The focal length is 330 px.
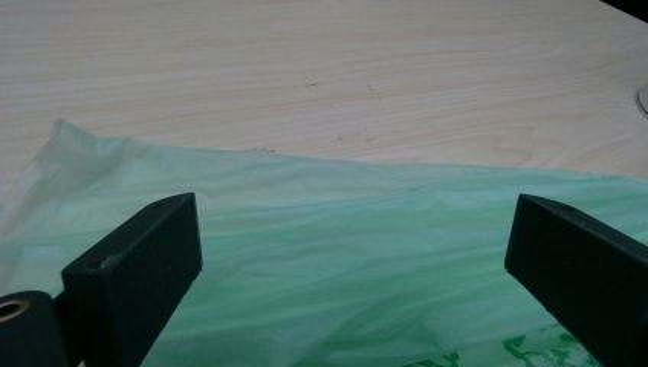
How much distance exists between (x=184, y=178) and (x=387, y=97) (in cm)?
15.7

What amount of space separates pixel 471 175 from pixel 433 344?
0.113 metres

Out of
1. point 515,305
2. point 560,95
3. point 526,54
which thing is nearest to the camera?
point 515,305

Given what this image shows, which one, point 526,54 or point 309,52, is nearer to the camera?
point 309,52

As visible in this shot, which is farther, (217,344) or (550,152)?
(550,152)

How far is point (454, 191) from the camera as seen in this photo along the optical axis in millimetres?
196

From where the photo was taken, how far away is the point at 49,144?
0.173m

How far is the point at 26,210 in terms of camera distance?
14.7cm

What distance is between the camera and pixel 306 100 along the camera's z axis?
23.2 centimetres

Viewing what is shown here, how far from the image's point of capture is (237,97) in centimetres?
22.3

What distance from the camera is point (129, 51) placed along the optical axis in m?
0.237

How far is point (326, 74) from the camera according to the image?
25.9cm

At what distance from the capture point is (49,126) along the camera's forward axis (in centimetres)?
18.0

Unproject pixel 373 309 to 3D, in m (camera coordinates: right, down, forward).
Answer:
(0.021, 0.054, 0.141)

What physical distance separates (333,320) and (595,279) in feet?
0.303

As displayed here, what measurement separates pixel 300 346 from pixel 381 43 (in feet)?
0.891

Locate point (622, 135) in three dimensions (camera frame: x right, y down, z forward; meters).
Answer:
(0.246, -0.040, 0.271)

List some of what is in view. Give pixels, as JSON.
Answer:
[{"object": "thin film", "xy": [344, 253]}]
